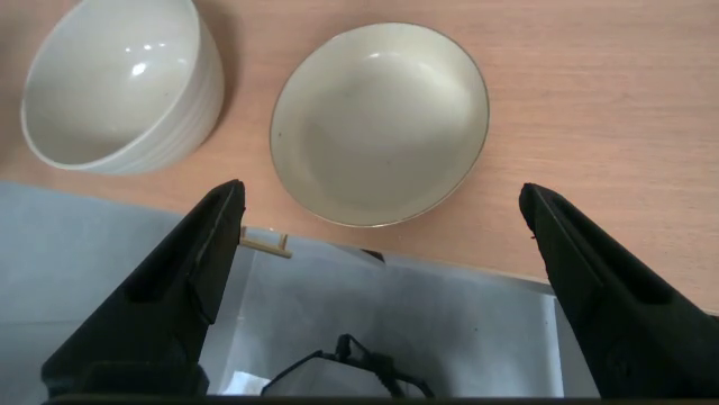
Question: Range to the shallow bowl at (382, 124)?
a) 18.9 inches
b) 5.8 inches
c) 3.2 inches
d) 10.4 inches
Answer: d)

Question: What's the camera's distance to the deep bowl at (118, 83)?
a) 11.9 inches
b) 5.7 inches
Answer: a)

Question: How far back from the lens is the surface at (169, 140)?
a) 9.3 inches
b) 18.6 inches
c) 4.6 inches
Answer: a)

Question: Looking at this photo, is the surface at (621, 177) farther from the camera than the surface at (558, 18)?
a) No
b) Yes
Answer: a)

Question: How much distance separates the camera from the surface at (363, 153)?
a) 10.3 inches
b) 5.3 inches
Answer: a)

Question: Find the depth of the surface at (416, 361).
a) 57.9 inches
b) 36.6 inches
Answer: b)

